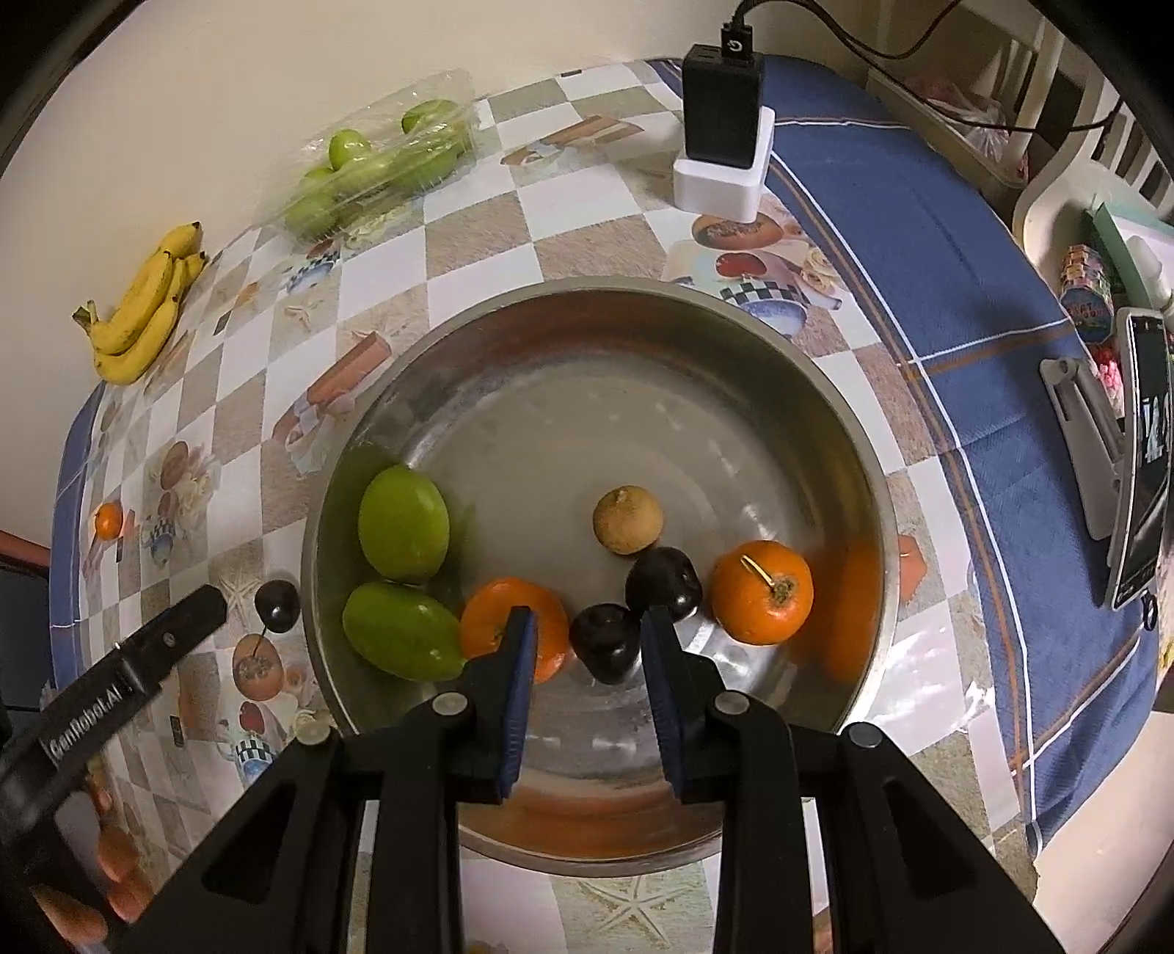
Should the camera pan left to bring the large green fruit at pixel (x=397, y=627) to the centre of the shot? yes
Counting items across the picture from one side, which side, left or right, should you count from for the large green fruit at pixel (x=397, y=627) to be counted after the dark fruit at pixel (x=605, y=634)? right
